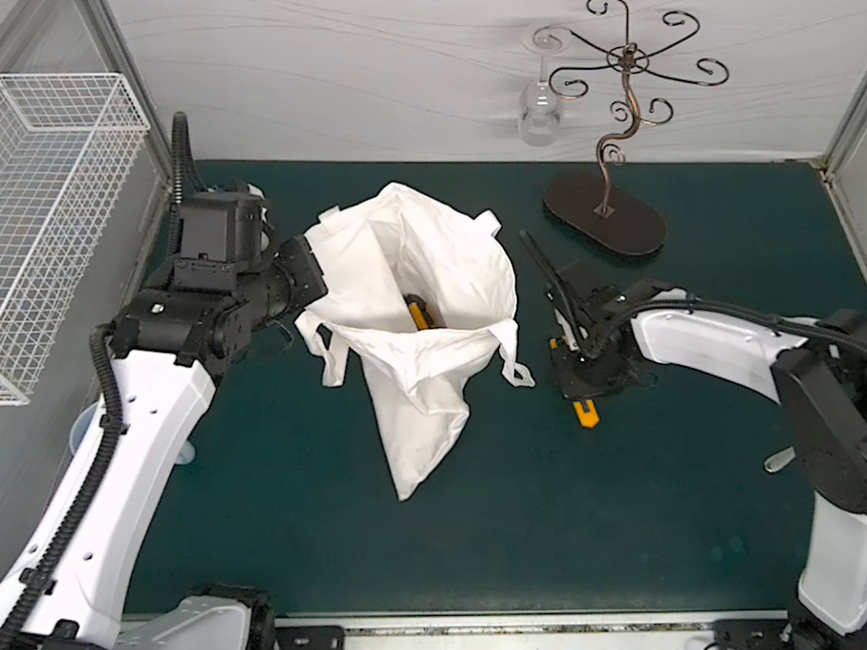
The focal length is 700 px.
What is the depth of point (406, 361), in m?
0.705
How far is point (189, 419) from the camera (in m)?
0.497
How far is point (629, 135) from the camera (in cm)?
99.8
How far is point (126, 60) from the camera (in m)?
1.075
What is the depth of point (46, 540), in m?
0.419
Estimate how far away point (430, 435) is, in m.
0.854
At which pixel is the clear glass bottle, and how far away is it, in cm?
(541, 110), 101.6 cm
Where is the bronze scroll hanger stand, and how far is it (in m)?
(579, 203), 1.162 m
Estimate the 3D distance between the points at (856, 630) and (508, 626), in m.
0.353
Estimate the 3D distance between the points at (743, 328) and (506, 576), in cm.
42.8
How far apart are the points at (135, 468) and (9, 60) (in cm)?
58.4
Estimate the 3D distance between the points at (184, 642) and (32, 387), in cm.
25.5
